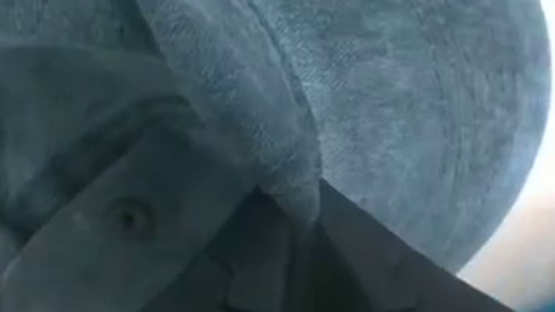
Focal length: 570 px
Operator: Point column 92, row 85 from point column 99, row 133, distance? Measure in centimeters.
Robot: 1.1 cm or so.
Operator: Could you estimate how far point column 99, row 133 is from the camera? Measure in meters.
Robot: Around 0.128 m.
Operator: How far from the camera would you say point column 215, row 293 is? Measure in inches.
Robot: 2.5 in.
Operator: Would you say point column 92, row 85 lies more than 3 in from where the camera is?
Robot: yes
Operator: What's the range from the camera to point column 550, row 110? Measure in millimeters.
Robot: I'd say 211 mm.
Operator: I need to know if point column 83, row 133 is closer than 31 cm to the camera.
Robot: yes
